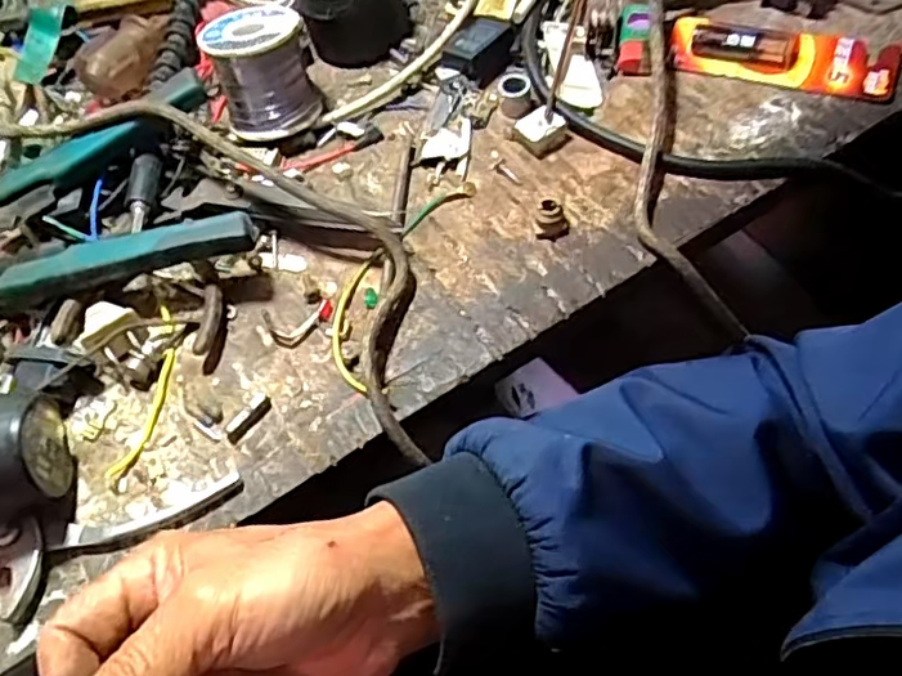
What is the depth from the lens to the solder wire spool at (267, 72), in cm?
39.6
